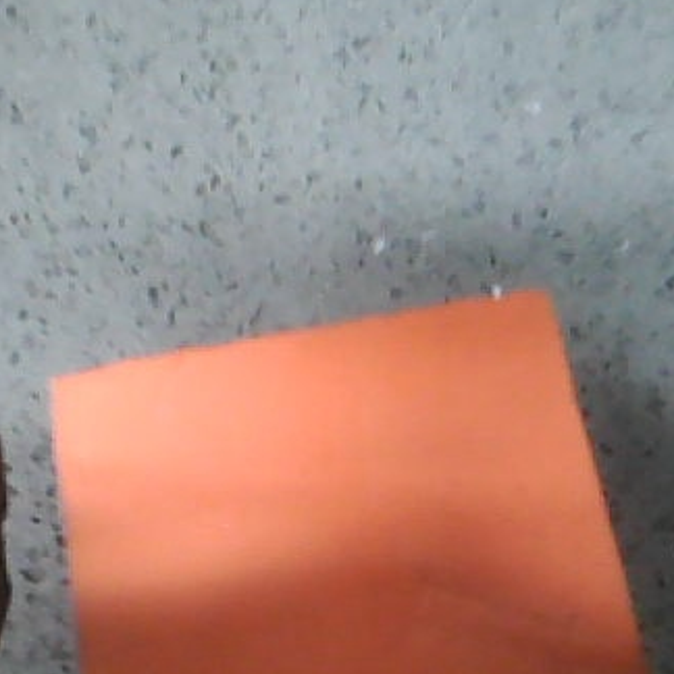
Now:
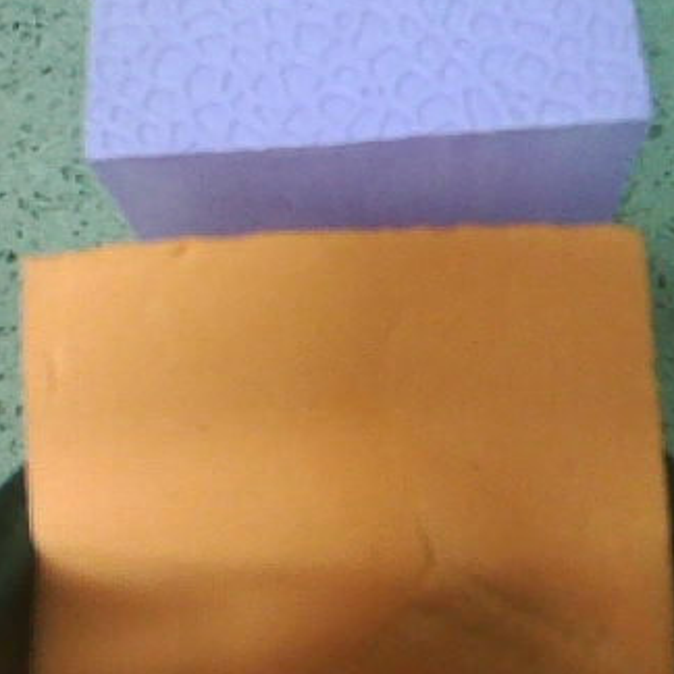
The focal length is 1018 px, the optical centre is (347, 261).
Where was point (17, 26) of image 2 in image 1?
out of view
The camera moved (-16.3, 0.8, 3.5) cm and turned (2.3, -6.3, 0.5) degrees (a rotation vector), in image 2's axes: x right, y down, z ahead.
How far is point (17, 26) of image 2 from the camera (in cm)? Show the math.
Same point in image 1: out of view, so can't triangulate
Depth by eye ~ 19.1 cm
